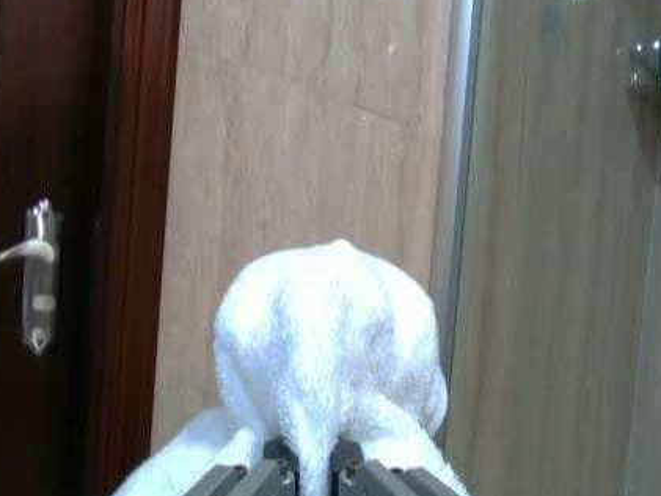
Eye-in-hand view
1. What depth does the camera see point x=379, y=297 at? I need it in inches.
around 9.5 in
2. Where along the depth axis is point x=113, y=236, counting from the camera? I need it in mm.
around 611 mm
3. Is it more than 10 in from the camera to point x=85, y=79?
yes
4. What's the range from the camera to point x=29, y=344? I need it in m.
around 0.631 m
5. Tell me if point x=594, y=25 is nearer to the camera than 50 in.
yes
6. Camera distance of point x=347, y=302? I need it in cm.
around 23.2 cm
